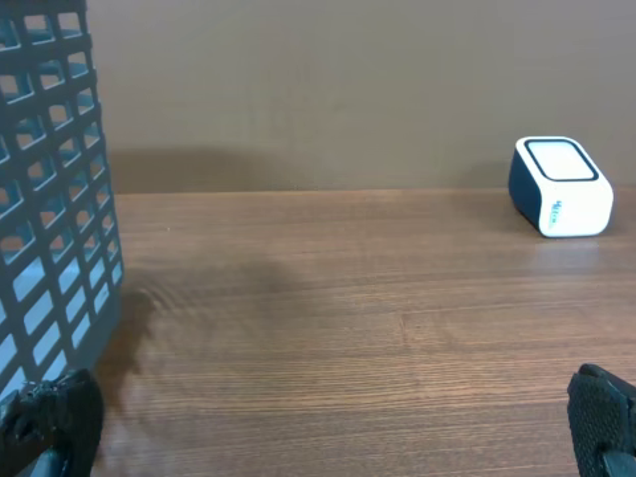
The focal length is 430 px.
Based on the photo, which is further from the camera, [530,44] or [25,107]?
[530,44]

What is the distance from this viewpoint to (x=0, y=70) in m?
0.209

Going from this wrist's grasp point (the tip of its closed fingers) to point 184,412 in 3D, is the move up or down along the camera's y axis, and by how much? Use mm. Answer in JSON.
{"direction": "down", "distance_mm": 87}

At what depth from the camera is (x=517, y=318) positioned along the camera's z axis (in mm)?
376

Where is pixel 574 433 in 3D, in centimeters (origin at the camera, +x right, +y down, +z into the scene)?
(5.3, 4.0, 8.5)

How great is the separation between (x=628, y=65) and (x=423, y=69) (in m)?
0.282

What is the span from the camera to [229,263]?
18.62 inches

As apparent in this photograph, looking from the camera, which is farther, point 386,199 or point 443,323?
point 386,199

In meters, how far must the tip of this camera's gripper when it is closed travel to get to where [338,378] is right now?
0.241

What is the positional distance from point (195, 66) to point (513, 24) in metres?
0.408

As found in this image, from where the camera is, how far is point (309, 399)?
0.310 metres

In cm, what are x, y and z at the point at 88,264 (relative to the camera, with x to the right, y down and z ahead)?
(-15.9, 1.8, 30.9)

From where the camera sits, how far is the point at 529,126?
1.947 ft

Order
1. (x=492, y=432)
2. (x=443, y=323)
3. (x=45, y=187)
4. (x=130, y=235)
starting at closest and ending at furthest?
(x=45, y=187), (x=492, y=432), (x=443, y=323), (x=130, y=235)

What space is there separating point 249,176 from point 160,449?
41.9 cm

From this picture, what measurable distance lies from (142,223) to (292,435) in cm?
37.6

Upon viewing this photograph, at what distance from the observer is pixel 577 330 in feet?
1.177

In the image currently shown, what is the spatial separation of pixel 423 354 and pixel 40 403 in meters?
0.306

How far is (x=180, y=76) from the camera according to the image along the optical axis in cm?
56.3

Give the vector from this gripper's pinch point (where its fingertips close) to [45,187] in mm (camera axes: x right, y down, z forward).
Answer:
(-157, -63, 154)

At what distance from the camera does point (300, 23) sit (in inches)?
20.88

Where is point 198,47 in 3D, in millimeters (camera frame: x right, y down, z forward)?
(-149, -239, 545)

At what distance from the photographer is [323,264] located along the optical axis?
464mm

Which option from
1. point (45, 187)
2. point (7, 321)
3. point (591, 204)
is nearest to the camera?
point (7, 321)

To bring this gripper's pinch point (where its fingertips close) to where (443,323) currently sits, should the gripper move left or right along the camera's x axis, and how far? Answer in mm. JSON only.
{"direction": "right", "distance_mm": 106}

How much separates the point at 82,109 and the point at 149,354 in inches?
7.50

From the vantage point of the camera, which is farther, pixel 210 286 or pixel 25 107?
pixel 210 286
